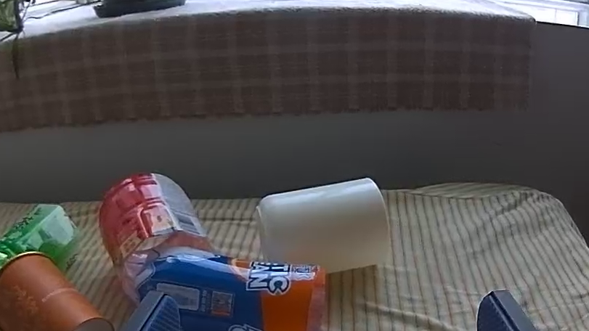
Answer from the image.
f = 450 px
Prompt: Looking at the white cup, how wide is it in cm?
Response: 6.7 centimetres

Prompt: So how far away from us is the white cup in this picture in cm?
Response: 32.9 centimetres

